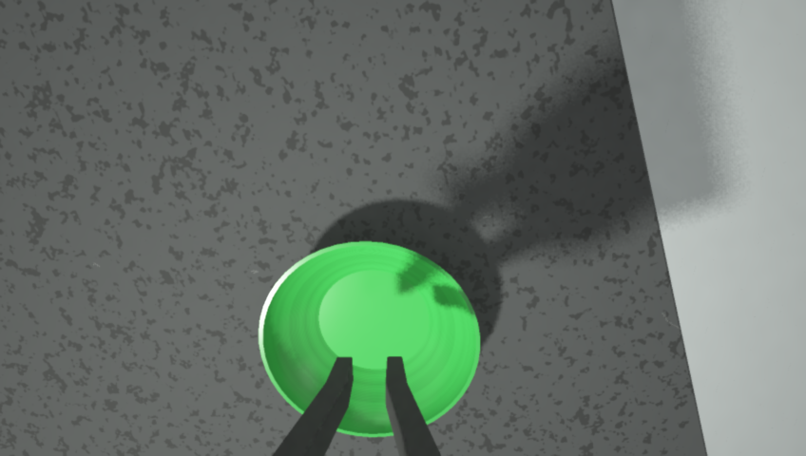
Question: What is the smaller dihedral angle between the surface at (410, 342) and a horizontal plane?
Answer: 0 deg.

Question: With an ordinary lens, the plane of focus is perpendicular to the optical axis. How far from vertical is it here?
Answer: 74 deg.

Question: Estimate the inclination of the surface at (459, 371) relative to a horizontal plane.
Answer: 56 deg.

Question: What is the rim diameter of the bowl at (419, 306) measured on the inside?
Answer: 11 centimetres.

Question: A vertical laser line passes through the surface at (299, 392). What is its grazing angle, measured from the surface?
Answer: 32 deg.

